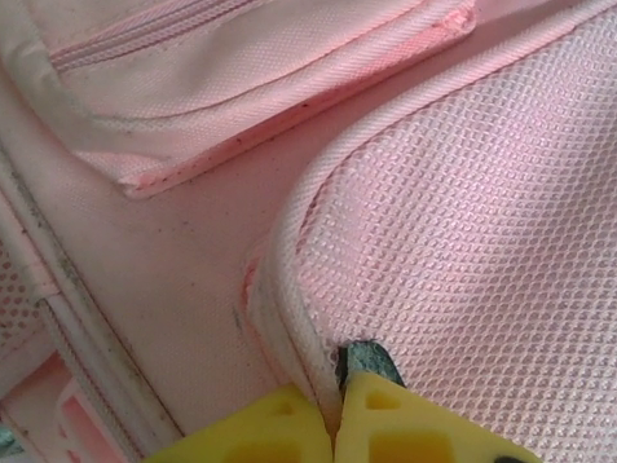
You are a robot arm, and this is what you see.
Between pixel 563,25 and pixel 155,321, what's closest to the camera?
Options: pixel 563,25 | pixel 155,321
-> pixel 155,321
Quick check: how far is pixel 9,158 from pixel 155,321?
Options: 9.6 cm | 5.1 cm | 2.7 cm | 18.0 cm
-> 5.1 cm
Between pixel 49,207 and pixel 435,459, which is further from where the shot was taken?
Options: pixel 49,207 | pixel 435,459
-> pixel 49,207
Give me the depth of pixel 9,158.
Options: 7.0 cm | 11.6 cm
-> 11.6 cm
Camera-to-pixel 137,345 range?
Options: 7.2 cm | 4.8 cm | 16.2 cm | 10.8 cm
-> 10.8 cm
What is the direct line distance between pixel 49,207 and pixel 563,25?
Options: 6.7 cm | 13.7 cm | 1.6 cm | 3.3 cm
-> 13.7 cm
